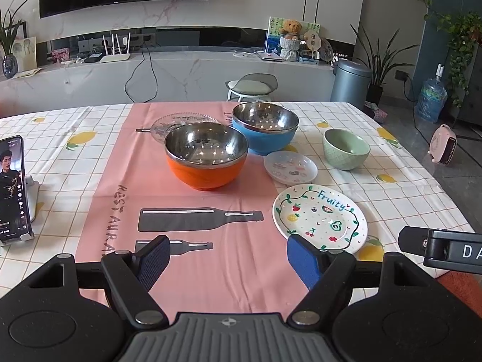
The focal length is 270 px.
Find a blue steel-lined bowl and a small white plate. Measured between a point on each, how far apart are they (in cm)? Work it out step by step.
Blue steel-lined bowl: at (264, 132), depth ≈ 42.8 cm
Small white plate: at (290, 167), depth ≈ 45.9 cm
Offset across the image ≈ 7.5 cm
Depth offset = 45.9 − 42.8 = 3.1 cm
Distance = √(offset across the image² + depth offset²) = √(7.5² + 3.1²) = 8.1 cm
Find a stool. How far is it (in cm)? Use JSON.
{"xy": [251, 85], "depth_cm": 133.0}
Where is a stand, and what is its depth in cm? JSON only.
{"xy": [32, 198], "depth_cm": 34.1}
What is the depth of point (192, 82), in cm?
156.0
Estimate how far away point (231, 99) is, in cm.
155.2
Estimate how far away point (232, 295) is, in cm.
26.6
